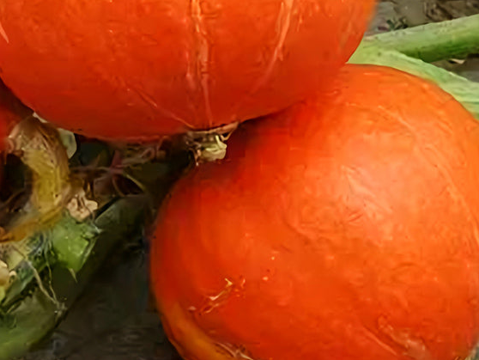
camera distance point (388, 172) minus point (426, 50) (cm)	-14
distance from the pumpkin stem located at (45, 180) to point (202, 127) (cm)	9
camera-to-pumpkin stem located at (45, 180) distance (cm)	79
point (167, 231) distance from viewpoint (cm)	78
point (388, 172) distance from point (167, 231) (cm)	9
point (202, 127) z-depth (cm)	74
